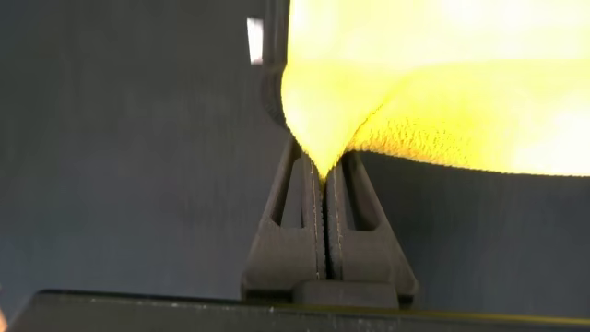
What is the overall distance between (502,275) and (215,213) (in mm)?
268

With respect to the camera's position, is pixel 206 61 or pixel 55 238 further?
pixel 55 238

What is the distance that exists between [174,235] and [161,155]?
0.074m

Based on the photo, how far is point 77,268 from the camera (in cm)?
28.1

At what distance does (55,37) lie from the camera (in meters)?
0.240

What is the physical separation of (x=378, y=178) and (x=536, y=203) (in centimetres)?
14.0

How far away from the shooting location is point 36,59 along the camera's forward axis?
24.4 centimetres

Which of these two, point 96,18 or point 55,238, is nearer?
point 96,18

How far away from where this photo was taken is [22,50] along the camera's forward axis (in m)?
0.243

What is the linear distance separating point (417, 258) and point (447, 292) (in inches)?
1.83

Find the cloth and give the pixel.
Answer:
(416, 83)

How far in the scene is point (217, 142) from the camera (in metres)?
0.254

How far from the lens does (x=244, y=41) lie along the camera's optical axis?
0.779 feet

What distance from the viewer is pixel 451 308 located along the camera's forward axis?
279mm

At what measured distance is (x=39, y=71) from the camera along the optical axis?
0.246m

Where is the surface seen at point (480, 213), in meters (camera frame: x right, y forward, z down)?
(0.168, 0.260, 0.043)

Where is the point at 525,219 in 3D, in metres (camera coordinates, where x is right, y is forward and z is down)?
(0.207, 0.259, 0.048)

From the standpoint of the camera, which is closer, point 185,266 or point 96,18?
point 96,18
